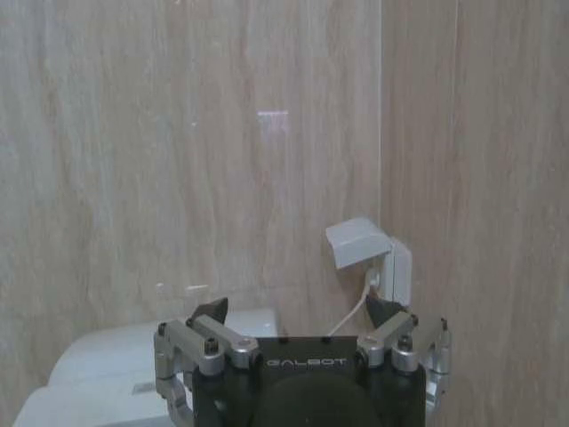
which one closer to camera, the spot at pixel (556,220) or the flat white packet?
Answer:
I can't see the flat white packet here.
